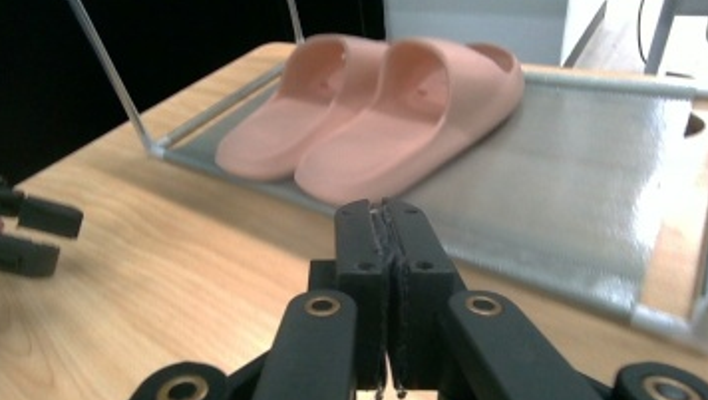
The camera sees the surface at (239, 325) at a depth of 0.268 m.
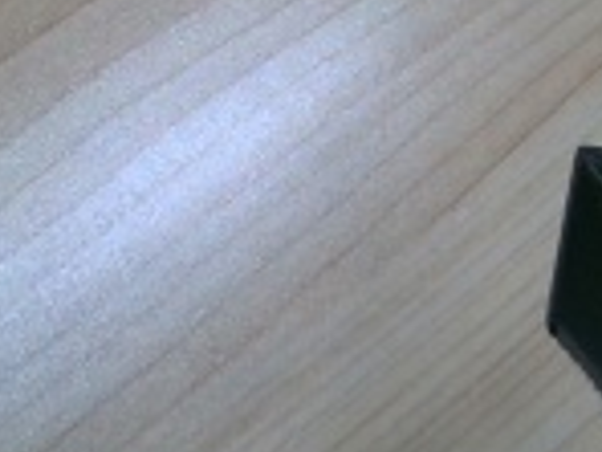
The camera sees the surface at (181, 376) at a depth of 0.126 m.
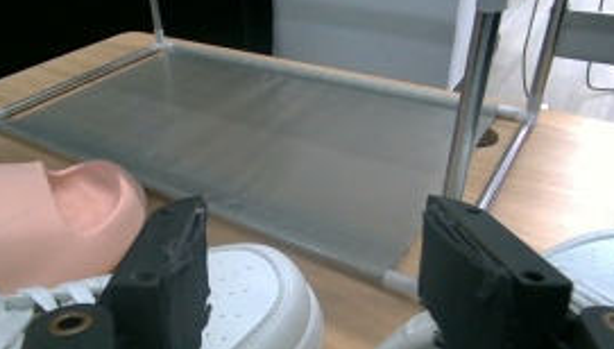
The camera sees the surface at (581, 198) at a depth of 0.371 m.
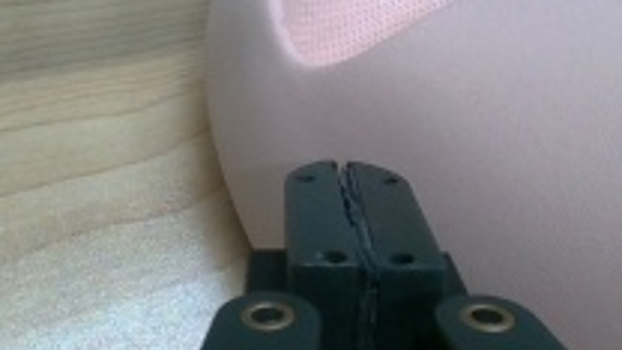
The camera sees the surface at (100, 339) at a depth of 0.118 m.
